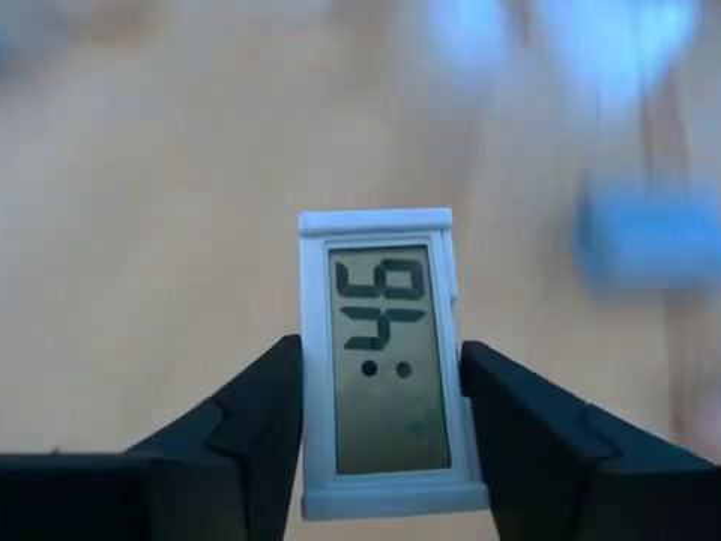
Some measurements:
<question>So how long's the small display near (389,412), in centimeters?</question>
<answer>4.5 centimeters</answer>
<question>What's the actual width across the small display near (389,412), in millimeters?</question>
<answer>21 millimeters</answer>
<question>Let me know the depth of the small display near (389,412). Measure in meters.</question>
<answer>0.095 meters</answer>
